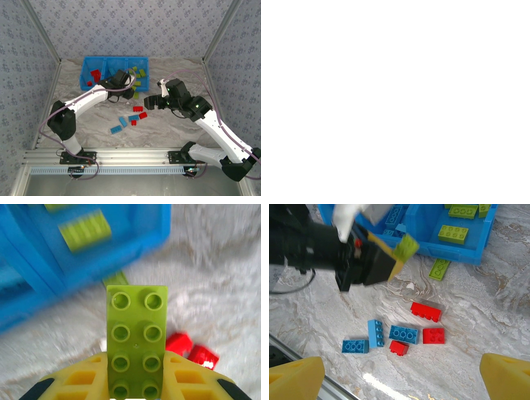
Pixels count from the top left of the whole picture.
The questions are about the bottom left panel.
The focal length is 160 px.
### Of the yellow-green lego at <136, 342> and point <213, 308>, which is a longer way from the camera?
point <213, 308>

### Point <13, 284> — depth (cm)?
20.3 cm

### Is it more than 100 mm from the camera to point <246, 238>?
yes

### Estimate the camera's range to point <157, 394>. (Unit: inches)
3.2 in

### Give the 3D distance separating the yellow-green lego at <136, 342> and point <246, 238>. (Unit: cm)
31.5 cm

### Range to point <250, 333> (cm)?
25.8 cm

